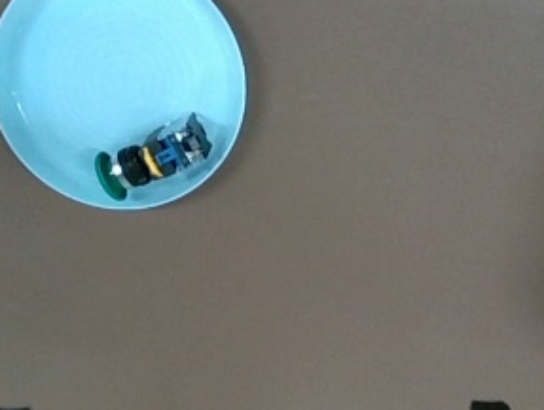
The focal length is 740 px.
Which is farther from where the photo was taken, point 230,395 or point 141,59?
point 230,395

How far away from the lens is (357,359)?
60.1 cm

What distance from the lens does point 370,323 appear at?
589 millimetres

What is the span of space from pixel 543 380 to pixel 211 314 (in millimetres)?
272

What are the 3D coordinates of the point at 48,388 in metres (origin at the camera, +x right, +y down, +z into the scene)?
(-0.184, 0.150, 0.628)

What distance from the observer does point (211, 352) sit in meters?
0.607

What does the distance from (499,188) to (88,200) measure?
0.306 metres

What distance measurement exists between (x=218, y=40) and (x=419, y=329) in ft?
0.900

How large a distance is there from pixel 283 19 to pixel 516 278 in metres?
0.267

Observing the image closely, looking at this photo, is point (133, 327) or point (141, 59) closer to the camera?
point (141, 59)

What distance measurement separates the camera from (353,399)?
613mm

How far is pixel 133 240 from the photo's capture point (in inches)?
22.80

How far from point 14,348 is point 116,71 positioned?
0.816 ft

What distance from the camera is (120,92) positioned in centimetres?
53.8

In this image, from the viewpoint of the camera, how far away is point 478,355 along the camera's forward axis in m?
0.593

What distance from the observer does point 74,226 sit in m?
0.579

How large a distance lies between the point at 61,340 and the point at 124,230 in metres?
0.111

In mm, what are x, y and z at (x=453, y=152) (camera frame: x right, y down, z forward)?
(135, -39, 539)

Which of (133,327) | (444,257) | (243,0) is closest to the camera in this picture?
(243,0)

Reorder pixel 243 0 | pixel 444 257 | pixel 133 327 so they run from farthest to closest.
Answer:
pixel 133 327
pixel 444 257
pixel 243 0

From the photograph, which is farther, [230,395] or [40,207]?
[230,395]

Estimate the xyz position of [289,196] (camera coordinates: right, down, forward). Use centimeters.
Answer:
(1.3, -0.7, 55.9)

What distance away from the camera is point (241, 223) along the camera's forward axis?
569mm
